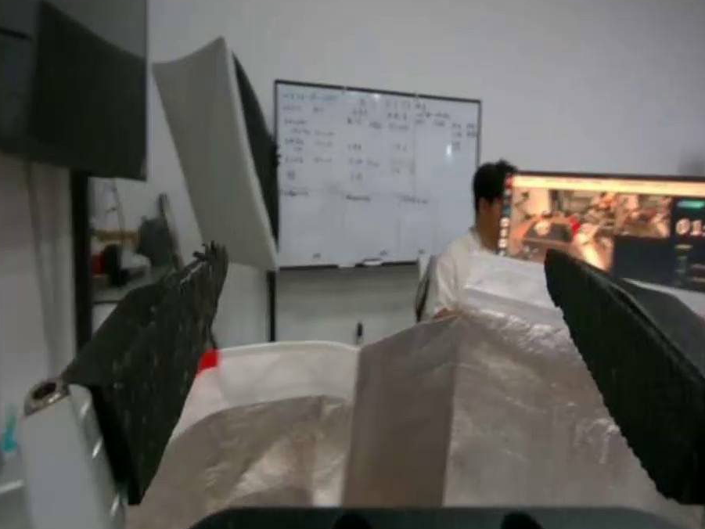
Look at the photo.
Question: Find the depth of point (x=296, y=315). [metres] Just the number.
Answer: 2.87

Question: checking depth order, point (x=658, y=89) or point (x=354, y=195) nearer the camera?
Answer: point (x=354, y=195)

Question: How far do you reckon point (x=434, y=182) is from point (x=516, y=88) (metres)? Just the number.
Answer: 0.92

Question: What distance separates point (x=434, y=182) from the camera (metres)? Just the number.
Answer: 2.96

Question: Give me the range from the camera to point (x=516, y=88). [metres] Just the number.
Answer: 3.05

